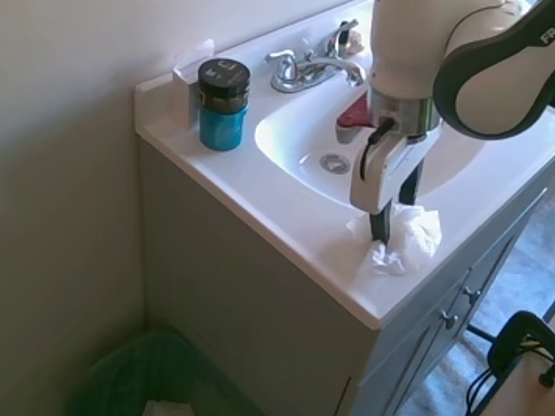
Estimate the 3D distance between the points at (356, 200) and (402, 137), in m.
0.09
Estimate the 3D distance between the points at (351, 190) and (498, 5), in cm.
24.5
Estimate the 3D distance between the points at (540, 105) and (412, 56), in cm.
14.2
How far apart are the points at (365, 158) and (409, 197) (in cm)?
20.4
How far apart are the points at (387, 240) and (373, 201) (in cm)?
11.9
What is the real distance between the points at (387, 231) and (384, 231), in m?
0.004
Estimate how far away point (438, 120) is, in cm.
69.0
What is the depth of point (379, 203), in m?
0.69
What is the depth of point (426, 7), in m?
0.60
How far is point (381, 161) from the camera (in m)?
0.66
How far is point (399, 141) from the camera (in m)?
0.68
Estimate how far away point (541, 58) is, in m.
0.52
